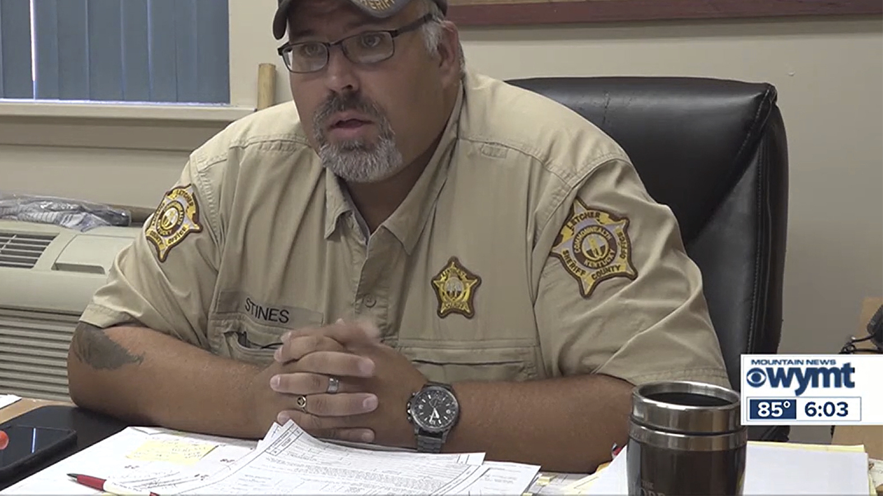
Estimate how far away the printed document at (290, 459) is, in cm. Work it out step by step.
Edge pixels: (134, 488), (465, 488)
True size: about 34.0 cm
Size in pixels = 465 - 134 = 331 px
Focal length: about 1070 px
Distance from the camera = focal length * true size / size in pixels = 1070 * 34.0 / 331 = 109.9 cm
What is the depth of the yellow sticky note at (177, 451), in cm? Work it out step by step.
Edge pixels: (126, 457), (216, 445)
True size: about 10.2 cm
Size in pixels = sqrt((216 - 126)^2 + (457 - 445)^2) = 91 px
Distance from the camera = focal length * true size / size in pixels = 1070 * 10.2 / 91 = 119.9 cm
